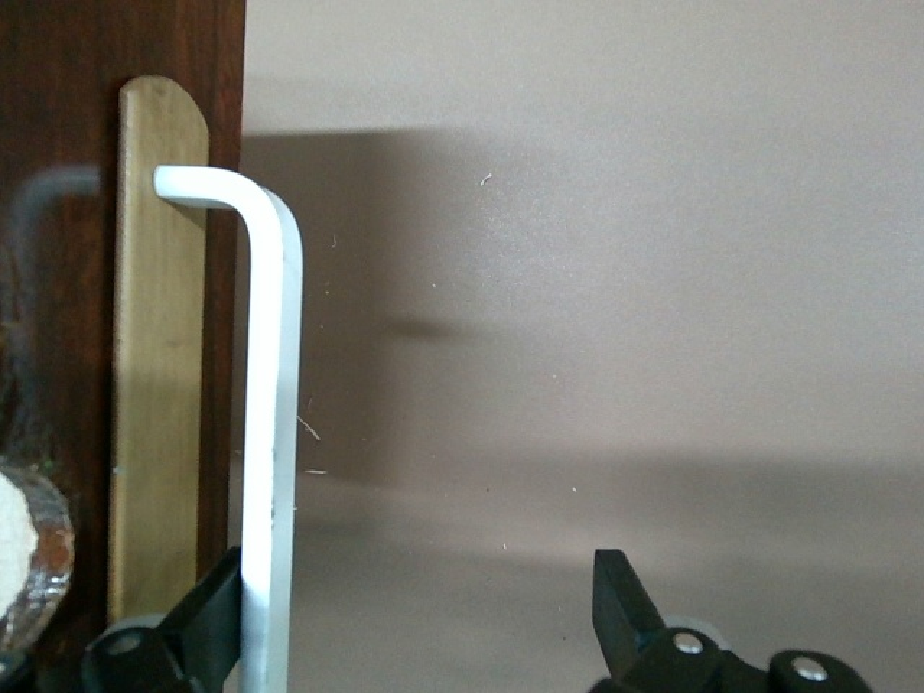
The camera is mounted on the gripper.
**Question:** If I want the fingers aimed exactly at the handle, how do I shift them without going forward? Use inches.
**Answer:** Just 2.1 inches to the left and 4.1 inches up.

